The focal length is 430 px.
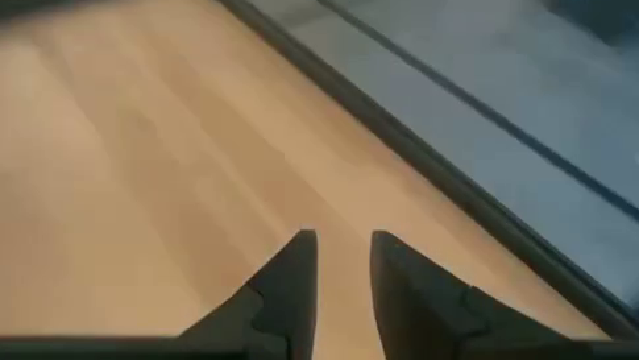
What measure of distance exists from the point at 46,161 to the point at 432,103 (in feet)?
5.861

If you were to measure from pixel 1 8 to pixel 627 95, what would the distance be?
2449 mm

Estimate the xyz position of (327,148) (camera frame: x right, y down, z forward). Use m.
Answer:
(0.008, -0.033, 0.444)

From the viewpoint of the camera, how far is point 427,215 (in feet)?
1.317

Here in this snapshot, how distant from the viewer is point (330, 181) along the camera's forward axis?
0.416 m

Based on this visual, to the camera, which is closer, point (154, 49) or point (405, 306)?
point (405, 306)

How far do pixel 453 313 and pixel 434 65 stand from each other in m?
2.183

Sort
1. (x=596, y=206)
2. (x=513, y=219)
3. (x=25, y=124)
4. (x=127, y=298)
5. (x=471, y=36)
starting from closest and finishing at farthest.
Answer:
(x=127, y=298) < (x=513, y=219) < (x=25, y=124) < (x=596, y=206) < (x=471, y=36)

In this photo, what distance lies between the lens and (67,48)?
504 millimetres

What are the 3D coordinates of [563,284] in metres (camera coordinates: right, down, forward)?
(0.204, 0.087, 0.363)

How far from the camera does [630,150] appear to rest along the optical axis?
1.826m

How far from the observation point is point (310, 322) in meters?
0.080

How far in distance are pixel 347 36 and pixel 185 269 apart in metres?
2.113

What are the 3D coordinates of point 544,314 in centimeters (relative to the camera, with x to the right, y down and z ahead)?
(18.3, 10.9, 35.0)

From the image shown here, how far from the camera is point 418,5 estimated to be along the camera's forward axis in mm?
2464

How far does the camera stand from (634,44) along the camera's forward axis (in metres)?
2.400

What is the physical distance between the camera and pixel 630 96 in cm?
207.7

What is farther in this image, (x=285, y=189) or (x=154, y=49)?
(x=154, y=49)

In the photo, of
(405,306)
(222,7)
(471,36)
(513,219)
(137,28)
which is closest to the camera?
(405,306)

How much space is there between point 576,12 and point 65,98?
9.394 feet

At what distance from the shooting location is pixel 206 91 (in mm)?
480

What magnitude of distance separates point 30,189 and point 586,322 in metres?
0.487
